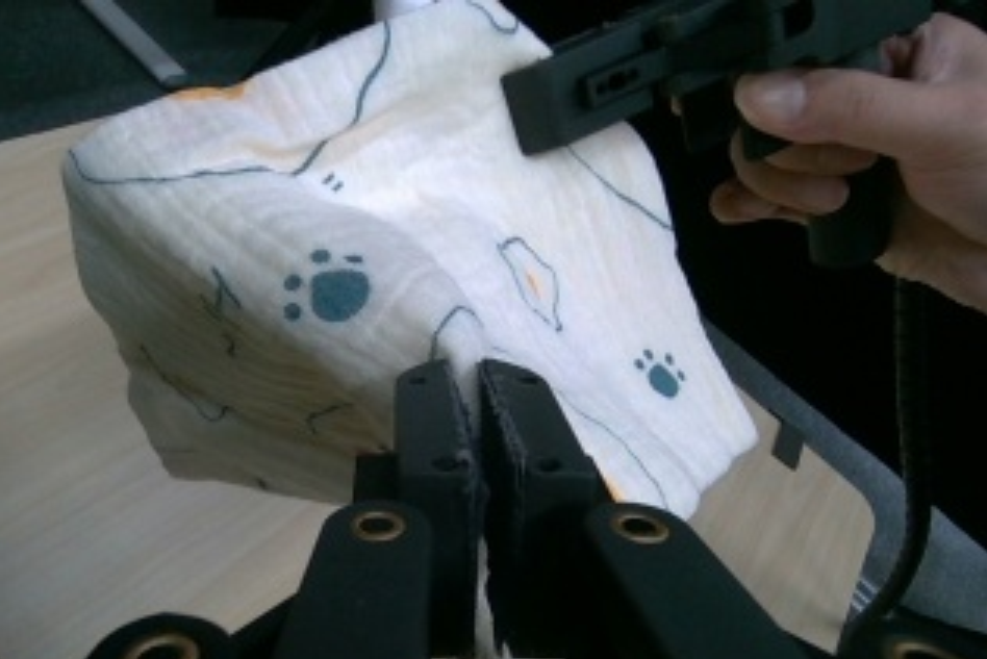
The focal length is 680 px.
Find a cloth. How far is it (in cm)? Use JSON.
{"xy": [329, 238], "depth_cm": 12.2}
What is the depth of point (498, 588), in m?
0.085
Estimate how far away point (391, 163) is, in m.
0.170
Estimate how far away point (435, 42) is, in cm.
17.4
